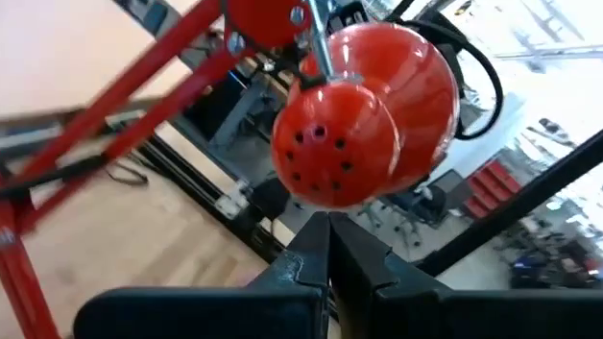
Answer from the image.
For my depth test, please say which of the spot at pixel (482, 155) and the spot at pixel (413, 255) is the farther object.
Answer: spot at pixel (482, 155)
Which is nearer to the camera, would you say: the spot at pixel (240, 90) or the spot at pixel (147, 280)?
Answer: spot at pixel (147, 280)
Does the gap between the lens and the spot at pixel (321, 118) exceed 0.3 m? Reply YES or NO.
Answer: NO.
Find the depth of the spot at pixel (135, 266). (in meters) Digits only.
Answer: 0.52
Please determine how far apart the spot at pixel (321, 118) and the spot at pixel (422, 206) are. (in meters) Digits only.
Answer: 3.77
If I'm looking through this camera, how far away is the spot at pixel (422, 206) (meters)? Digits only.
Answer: 3.61
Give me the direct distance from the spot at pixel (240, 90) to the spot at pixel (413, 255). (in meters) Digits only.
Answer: 2.69
